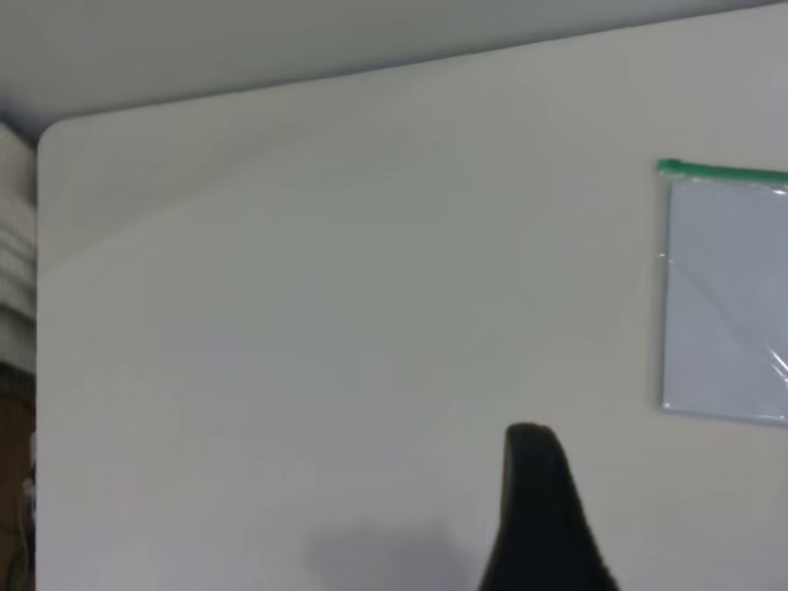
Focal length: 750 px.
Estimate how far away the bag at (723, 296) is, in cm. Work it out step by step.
Actual span ≈ 22.4 cm
Opposite edges: (723, 169), (723, 416)
Span in pixels = 416 − 169 = 247 px
Depth = focal length × actual span / span in pixels = 750 × 22.4 / 247 = 68.0 cm
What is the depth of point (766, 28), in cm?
73.4
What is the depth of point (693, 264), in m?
0.671
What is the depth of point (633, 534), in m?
0.616
